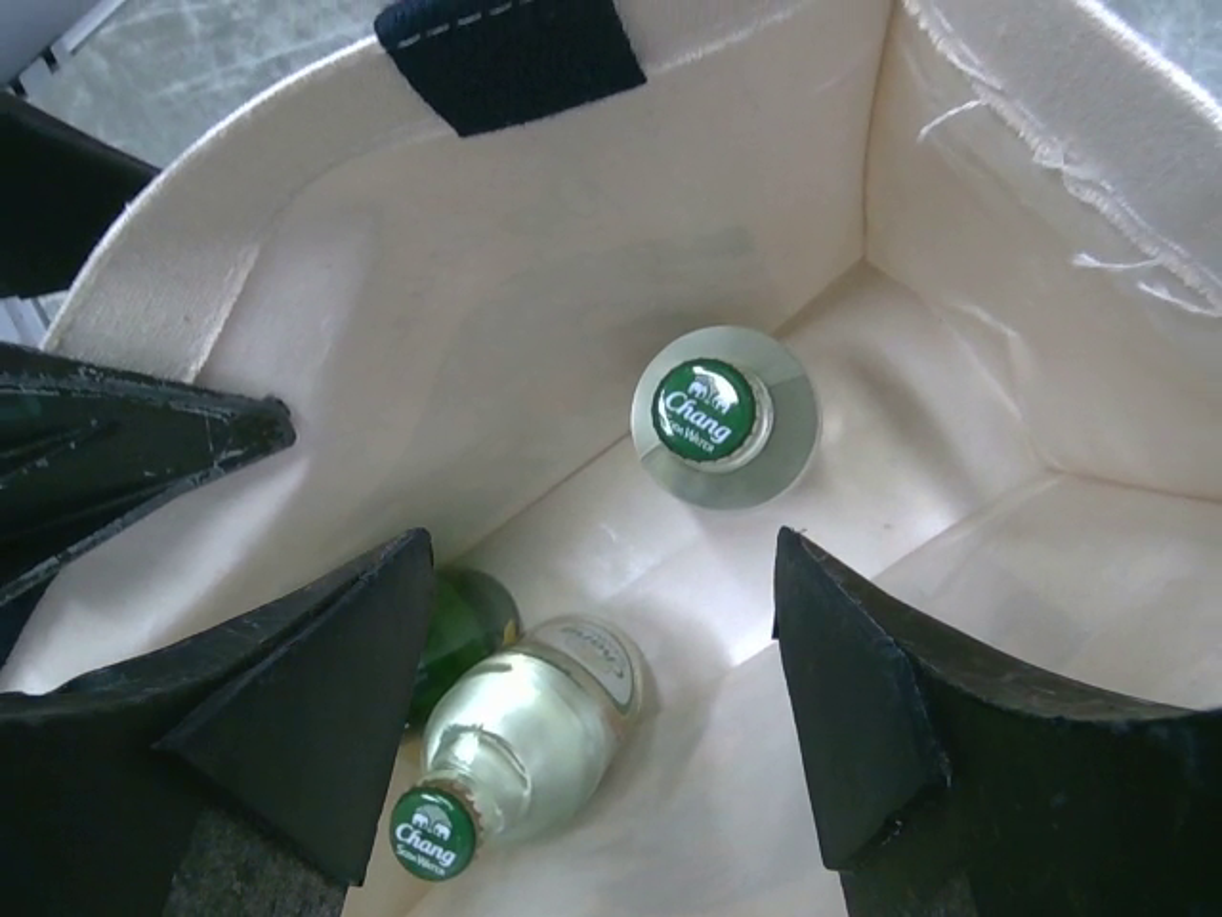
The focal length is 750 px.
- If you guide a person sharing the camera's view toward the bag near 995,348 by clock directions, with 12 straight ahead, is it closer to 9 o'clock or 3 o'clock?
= 3 o'clock
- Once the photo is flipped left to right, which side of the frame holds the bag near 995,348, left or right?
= left
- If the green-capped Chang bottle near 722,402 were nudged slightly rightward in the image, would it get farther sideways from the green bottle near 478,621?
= yes
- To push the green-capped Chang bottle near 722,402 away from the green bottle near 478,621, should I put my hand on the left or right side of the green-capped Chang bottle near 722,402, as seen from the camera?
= left
